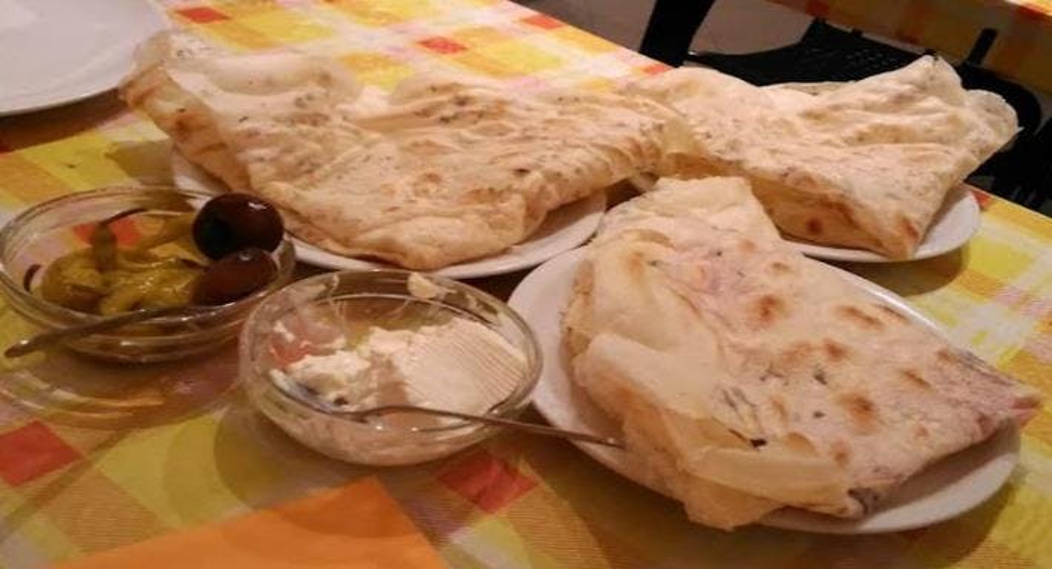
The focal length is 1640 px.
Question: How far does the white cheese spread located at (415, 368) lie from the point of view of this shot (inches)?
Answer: 23.5

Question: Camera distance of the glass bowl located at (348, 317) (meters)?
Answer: 0.636

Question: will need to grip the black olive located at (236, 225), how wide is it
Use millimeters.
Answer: 22

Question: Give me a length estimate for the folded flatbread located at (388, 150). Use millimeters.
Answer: 244

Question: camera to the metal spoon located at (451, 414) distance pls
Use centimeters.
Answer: 56.7

